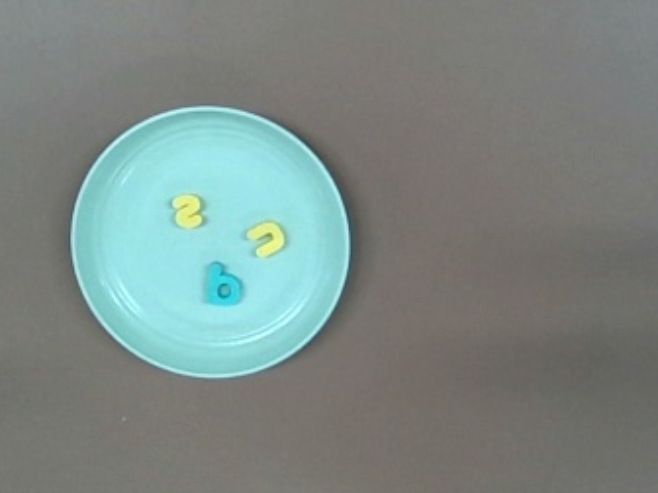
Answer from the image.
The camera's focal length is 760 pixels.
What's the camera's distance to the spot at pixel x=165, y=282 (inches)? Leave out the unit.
22.2
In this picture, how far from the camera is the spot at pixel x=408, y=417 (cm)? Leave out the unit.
59.5
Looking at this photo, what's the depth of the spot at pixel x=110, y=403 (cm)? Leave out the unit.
59.3
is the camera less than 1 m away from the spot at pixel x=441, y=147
Yes.
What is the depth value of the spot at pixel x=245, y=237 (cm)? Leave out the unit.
55.6
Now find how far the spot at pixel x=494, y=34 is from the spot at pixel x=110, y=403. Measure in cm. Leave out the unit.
40.1
